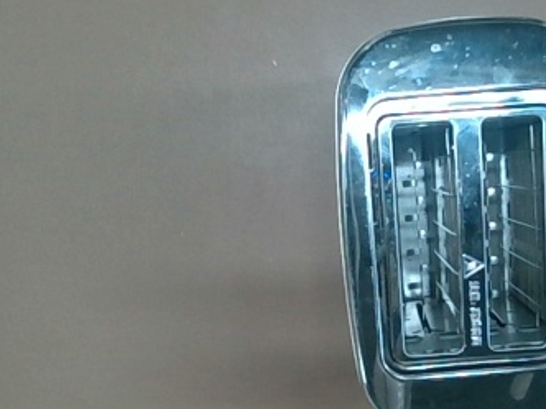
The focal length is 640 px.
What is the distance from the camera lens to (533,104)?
35.4 centimetres

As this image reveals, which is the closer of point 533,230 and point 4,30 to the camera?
point 533,230

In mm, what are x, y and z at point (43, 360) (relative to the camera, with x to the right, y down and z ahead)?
(-206, 143, 600)

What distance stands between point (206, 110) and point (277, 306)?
7.12 inches

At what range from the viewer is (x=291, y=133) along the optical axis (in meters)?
0.561

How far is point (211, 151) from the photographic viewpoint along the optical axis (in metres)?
0.571

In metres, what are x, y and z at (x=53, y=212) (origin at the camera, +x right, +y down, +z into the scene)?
(-0.190, 0.009, 0.592)

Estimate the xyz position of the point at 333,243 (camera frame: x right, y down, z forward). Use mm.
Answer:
(54, 35, 560)

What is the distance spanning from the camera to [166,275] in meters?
0.581

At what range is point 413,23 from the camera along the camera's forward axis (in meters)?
0.542

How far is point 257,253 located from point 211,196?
2.52 inches

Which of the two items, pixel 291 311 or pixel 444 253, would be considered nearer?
pixel 444 253

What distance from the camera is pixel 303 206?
1.844 ft

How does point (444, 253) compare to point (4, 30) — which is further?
point (4, 30)

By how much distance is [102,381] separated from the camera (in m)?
0.594

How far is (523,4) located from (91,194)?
0.407 metres

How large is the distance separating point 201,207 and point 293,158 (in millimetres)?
92

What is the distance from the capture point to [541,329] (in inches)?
14.94

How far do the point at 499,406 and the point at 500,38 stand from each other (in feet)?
0.716

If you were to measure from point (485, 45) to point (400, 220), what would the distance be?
0.113 metres

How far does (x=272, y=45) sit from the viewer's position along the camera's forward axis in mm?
560
